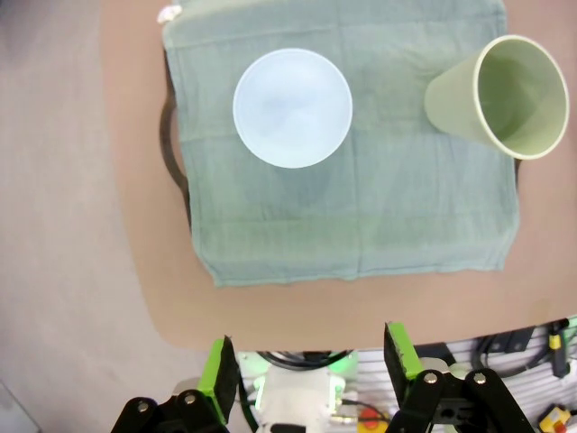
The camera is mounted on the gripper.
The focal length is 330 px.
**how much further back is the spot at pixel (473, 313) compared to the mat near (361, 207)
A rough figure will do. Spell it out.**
Seven centimetres

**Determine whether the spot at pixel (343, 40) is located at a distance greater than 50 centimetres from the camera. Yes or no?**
No

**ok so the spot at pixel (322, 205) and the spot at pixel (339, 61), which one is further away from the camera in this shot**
The spot at pixel (322, 205)

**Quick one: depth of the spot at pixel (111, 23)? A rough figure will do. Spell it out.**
Thirty-one centimetres

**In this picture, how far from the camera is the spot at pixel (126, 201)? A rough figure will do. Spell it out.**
Thirty-eight centimetres

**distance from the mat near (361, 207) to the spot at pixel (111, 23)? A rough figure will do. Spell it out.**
Thirty-eight centimetres

